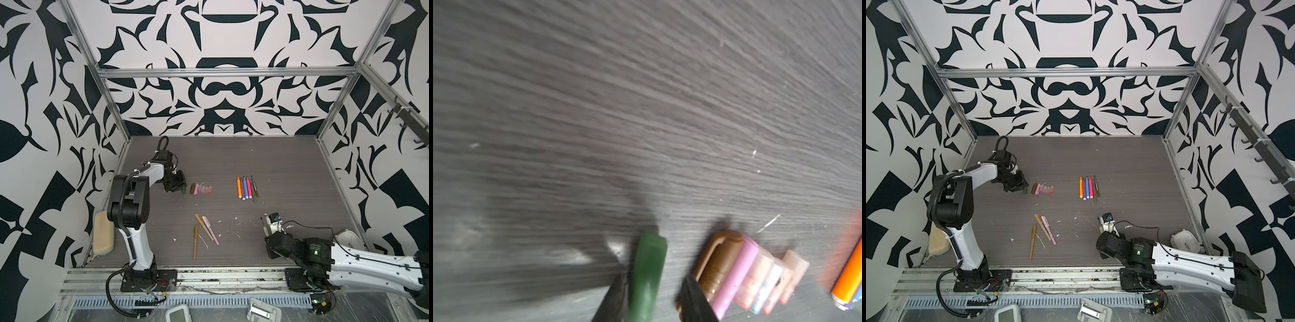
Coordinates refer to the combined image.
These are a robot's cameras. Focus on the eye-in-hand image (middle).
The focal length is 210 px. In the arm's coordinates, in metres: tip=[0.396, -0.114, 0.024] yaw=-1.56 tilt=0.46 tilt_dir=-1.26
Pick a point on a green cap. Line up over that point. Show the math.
Green cap: pixel (645, 289)
Going straight down, the gripper lands at: (649, 287)
Gap right in the image ≈ -0.002 m
Gap up in the image ≈ 0.000 m
Image right, in the arm's axes = (cos(yaw), sin(yaw)) = (cos(-1.56), sin(-1.56)) = (0.011, -1.000)
Image up, in the arm's axes = (-sin(yaw), cos(yaw)) = (1.000, 0.011)
Move = gap right × image right + gap up × image up = -0.002 × (0.011, -1.000) + 0.000 × (1.000, 0.011) = (0.000, 0.002) m
Target = tip + move = (0.396, -0.114) + (0.000, 0.002) = (0.396, -0.112) m
Distance to move = √(0.000² + 0.002²) = 0.002 m
Lined up before the move (within 0.02 m)? 0.002 < 0.02, so yes
